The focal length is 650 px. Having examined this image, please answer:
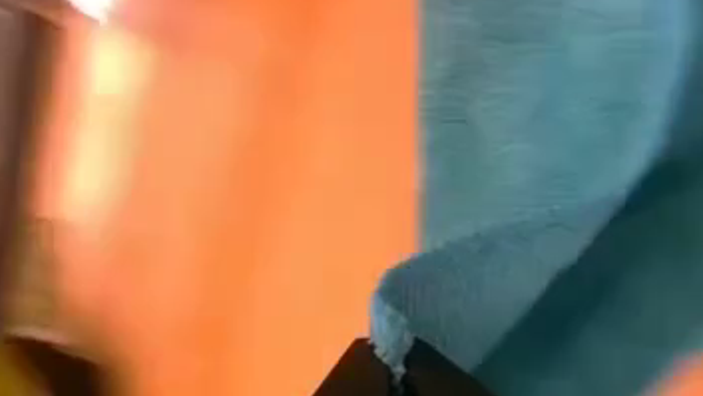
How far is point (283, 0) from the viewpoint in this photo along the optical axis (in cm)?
33.7

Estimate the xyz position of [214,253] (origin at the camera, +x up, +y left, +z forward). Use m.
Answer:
(-0.031, 0.077, 0.358)

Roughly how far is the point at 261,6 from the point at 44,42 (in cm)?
20.5

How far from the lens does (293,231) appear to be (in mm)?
326

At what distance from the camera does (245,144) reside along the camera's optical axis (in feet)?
1.140

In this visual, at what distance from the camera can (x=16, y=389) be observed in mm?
375

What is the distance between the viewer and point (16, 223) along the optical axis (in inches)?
18.67

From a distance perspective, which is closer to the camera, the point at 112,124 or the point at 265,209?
the point at 265,209

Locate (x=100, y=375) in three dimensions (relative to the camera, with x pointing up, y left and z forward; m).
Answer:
(-0.117, 0.167, 0.412)

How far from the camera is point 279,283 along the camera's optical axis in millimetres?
330

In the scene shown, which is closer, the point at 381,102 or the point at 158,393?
the point at 381,102

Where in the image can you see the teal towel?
[387, 325]

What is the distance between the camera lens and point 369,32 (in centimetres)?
30.7

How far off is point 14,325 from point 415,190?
0.350 m

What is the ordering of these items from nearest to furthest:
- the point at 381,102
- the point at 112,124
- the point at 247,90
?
the point at 381,102 < the point at 247,90 < the point at 112,124

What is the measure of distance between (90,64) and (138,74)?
0.051 meters

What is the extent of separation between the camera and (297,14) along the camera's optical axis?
332 millimetres

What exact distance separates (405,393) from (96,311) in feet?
1.245
